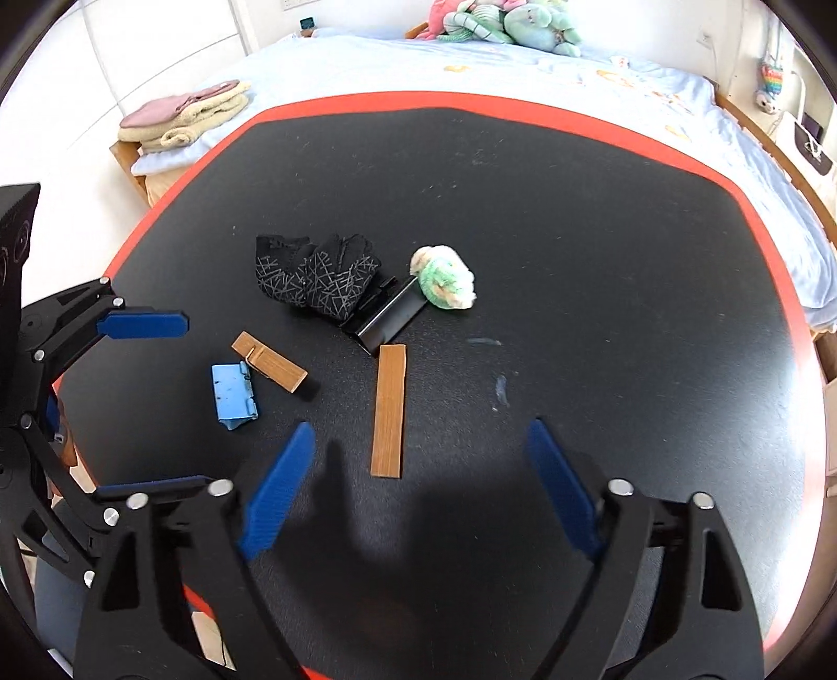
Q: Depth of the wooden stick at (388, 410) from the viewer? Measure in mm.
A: About 134 millimetres
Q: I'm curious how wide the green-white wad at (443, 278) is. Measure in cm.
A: About 2.6 centimetres
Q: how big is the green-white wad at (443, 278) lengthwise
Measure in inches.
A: About 1.5 inches
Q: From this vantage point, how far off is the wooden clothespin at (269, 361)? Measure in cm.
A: About 14.3 centimetres
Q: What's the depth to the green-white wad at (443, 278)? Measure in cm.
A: About 15.1 centimetres
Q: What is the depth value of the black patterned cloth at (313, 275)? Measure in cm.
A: About 14.6 centimetres
